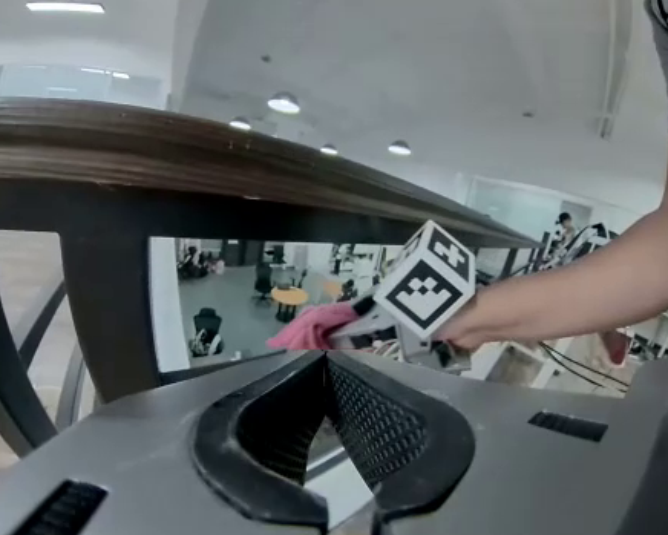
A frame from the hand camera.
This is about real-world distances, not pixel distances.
I want to know how far point [199, 293] is from point [316, 328]. A rough figure will do.

755cm

I want to know how far the cloth seen at [314, 330] is from point [219, 301]. A rough figure will do.

719cm

I want to know how far point [204, 249] is from point [394, 164]. A rough figure will do.

731cm

I want to know how far point [175, 59] is from point [296, 131]. A rough figure will do.

506cm

Now determine: the cloth seen at [314, 330] or point [204, 249], which is farther from the camera?

point [204, 249]

What's the range from the camera to point [296, 131]? A rough figure will do.

634cm

